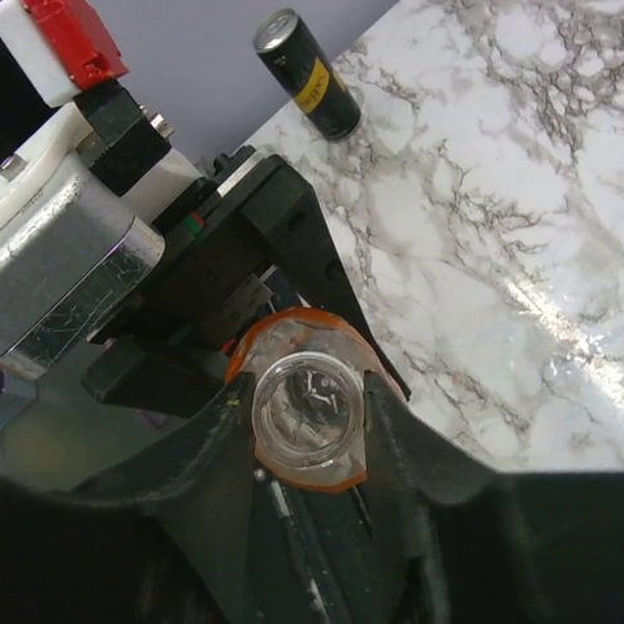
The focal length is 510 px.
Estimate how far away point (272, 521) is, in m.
0.463
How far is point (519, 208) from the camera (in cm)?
45.5
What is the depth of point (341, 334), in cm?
16.8
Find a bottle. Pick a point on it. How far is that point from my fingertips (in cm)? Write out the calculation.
Where the fingertips would meet: at (311, 382), depth: about 14.9 cm
Bottle: at (310, 454), depth: about 15.2 cm
Forward = object depth - fingertip depth = 15.2 - 14.9 = 0.3 cm
Right of the fingertips: about -0.1 cm
Down from the fingertips: about 2.2 cm
Total distance = sqrt(forward^2 + right^2 + down^2) = sqrt(0.3^2 + (-0.1)^2 + 2.2^2) = 2.2 cm
